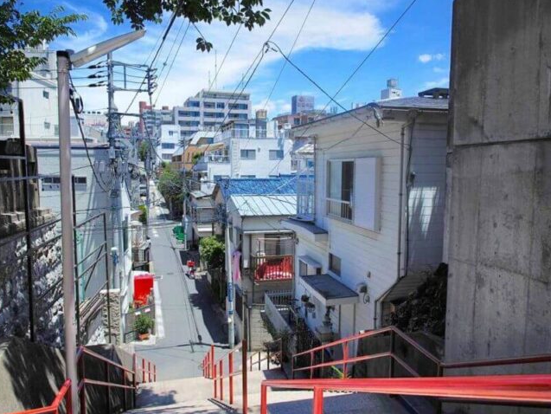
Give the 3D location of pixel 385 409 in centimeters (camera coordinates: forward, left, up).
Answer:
(458, -122, -225)

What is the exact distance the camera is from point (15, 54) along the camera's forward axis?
658 cm

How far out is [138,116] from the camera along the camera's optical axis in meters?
16.7

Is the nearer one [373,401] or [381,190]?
[373,401]

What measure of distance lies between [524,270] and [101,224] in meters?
17.1

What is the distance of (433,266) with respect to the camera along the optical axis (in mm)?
9203

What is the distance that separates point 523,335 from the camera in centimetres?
352

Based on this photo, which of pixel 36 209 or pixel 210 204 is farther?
pixel 210 204

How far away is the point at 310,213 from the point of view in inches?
538

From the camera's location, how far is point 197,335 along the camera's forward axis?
60.3ft

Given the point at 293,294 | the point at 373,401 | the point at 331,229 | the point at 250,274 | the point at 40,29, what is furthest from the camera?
the point at 250,274

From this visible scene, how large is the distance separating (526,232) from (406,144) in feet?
18.2

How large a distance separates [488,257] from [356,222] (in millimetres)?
6270

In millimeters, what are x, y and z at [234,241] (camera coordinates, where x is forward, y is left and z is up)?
(20560, 2076, -1733)

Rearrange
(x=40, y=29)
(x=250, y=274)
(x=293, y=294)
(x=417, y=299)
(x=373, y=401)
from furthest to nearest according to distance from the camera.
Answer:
(x=250, y=274)
(x=293, y=294)
(x=417, y=299)
(x=40, y=29)
(x=373, y=401)

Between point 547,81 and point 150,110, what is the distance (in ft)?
70.5

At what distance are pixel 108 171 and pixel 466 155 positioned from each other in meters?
15.6

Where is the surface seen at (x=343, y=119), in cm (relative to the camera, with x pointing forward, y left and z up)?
(1004, -168, 215)

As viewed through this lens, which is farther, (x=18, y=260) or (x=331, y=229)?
(x=331, y=229)

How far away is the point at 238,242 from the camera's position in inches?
778

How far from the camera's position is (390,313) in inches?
369

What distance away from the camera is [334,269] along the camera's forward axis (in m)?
12.2

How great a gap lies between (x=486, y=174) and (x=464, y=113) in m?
0.68
